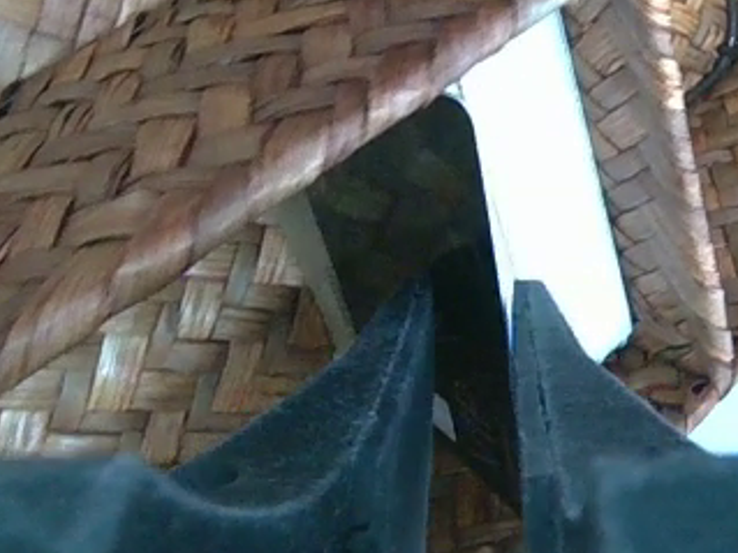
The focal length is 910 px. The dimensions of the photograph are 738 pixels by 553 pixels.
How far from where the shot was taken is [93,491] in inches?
1.53

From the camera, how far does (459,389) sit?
0.164m

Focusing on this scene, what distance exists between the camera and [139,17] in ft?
0.544

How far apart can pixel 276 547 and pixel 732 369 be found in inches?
6.03

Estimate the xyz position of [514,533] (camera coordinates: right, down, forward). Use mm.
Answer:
(28, 49, 176)

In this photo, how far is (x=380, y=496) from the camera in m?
0.083

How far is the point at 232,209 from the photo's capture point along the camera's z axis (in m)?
0.112

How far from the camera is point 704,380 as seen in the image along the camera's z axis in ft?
0.600

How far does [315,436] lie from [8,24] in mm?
103

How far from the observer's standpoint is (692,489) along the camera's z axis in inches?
1.25

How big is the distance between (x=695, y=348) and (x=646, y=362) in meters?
0.011

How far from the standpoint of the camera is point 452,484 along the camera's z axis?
18.4cm

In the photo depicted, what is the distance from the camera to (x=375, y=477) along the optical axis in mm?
82

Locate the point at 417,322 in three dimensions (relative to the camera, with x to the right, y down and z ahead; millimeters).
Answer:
(7, 6, 125)

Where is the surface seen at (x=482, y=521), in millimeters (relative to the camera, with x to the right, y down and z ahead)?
(22, 47, 178)
